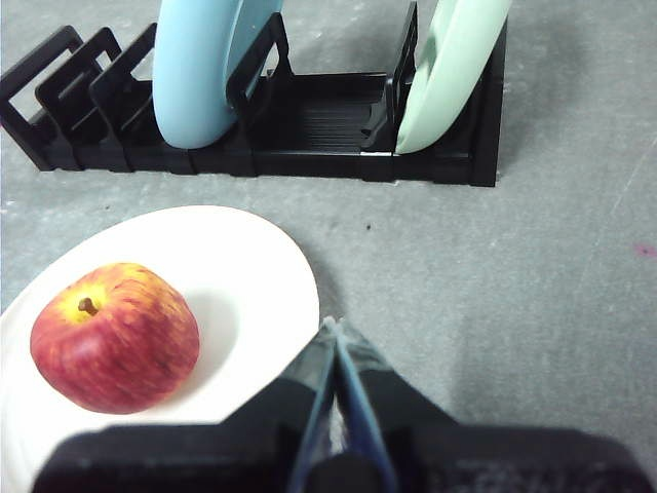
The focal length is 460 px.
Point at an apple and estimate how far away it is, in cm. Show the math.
Location: (115, 339)
Edge pixels: (66, 290), (170, 394)
Span in the image = √((170 - 66)² + (394 - 290)²) = 147 px
Actual span ≈ 7.3 cm
Depth = focal length × actual span / span in the image = 460 × 7.3 / 147 = 22.8 cm
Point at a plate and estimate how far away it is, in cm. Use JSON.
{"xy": [242, 276], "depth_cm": 29.8}
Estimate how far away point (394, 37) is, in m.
0.466
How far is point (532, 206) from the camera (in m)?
0.294
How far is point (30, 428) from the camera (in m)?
0.258
